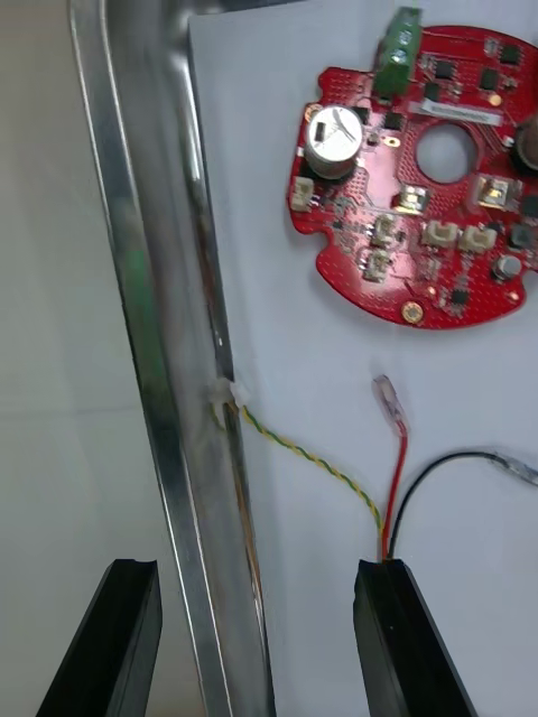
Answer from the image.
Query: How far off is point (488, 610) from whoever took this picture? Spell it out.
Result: Seven inches.
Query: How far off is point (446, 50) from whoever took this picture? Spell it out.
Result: Five inches.
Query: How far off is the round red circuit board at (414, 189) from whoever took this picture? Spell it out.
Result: Five inches.
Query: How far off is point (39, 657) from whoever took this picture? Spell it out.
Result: Eight inches.
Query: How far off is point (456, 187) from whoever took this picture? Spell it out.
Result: Five inches.
